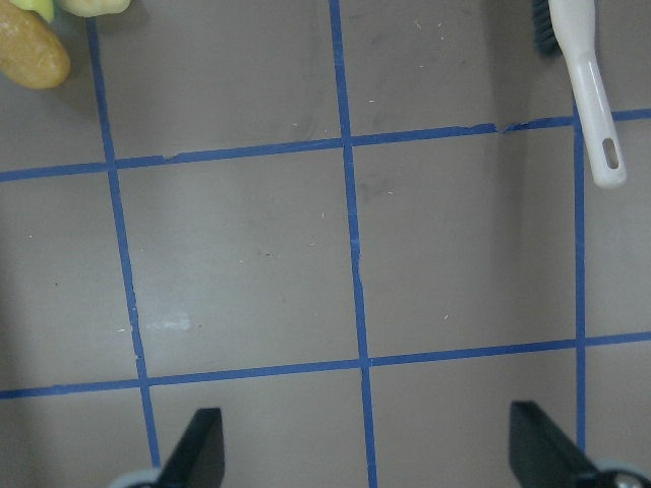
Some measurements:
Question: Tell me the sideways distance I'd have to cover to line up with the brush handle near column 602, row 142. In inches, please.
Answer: Roughly 8.7 in to the right.

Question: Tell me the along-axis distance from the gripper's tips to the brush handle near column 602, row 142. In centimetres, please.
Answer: Something like 26.0 cm.

